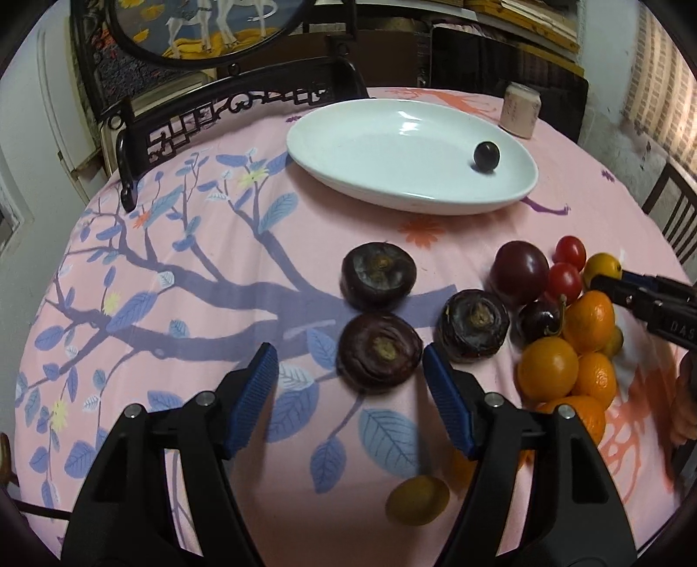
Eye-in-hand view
Taking depth into account, what's the distance between the spot at (413,452) and the spot at (535,247)? (in m) Return JSON.
=> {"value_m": 0.135}
I'd like the distance from the camera to the spot at (170,456). (in m) Return JSON.
=> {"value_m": 0.097}
What depth would a depth sensor at the camera report for the spot at (535,247)? (in m) Return JSON.
=> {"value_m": 0.135}
